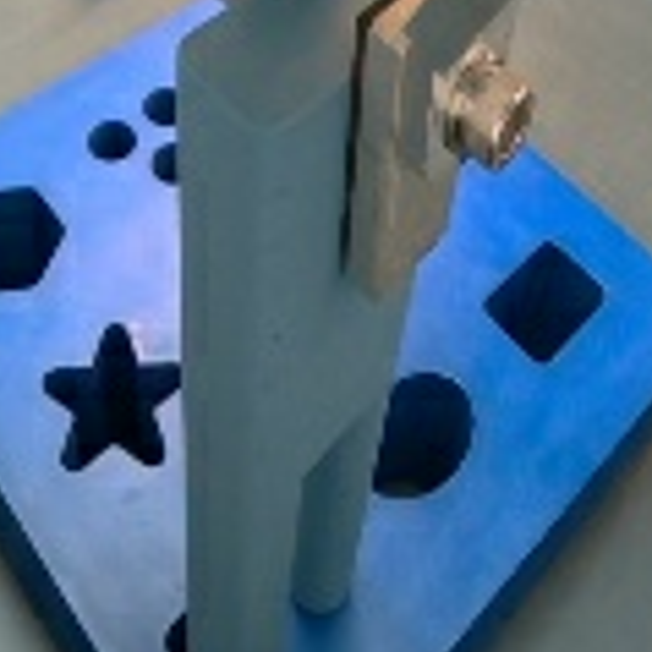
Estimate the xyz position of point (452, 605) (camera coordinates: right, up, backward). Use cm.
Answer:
(3.6, -6.1, -24.9)

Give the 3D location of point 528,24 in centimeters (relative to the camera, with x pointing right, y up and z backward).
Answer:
(11.4, 12.8, -49.6)

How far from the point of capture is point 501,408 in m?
0.29

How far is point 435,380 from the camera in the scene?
29.4cm

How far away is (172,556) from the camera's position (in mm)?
246

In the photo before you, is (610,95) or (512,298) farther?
(610,95)

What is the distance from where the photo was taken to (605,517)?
0.33 meters

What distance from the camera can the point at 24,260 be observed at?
0.33 meters

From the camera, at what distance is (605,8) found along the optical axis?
51.3 centimetres

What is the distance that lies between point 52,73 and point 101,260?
0.528 ft

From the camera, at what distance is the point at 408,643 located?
24.1 centimetres

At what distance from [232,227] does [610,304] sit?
0.724ft

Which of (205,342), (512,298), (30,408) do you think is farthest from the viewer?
(512,298)

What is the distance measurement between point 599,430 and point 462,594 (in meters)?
0.07

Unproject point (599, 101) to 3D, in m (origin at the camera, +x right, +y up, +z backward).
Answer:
(0.145, 0.089, -0.467)

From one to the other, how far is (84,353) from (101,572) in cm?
6.2

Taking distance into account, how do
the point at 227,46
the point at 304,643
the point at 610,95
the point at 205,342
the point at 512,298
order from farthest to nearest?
the point at 610,95
the point at 512,298
the point at 304,643
the point at 205,342
the point at 227,46

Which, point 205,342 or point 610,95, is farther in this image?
point 610,95

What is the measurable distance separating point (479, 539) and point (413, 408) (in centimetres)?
5.1

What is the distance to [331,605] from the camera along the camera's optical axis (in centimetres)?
24.1

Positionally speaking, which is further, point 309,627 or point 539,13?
point 539,13

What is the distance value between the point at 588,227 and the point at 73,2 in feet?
0.94

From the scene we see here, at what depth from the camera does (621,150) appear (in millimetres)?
446
